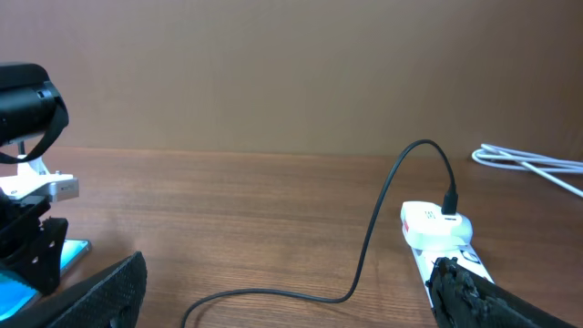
How far do I need to slide sideways to line up with the phone at (19,295)? I need it in centimetres. No need to be exact.
=> 28 cm to the left
What is the forward (approach-axis) distance from the jaw tips to the phone at (19,295)? I need it in centimetres. No need to be exact.
=> About 15 cm
Along the gripper frame's vertical axis, how far is the phone at (19,295) from where the gripper points? I need it in centimetres. No need to be exact.
=> 18 cm down
